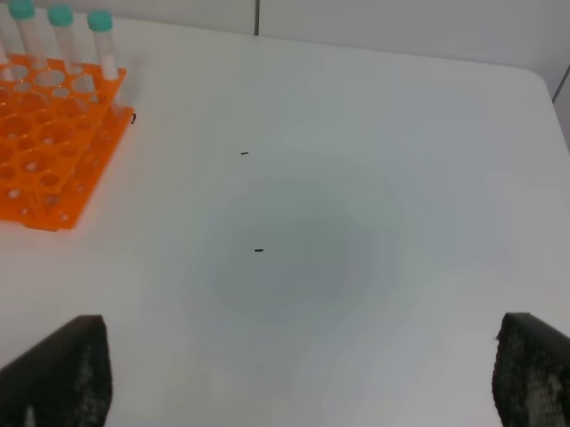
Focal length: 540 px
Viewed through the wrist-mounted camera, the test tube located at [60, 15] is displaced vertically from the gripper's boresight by 5.0 cm up.
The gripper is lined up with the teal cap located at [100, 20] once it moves 14.9 cm to the left and 4.7 cm up.
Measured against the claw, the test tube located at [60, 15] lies left.
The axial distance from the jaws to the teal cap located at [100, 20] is 39.9 cm.
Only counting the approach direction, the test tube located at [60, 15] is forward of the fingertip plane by 40.3 cm.
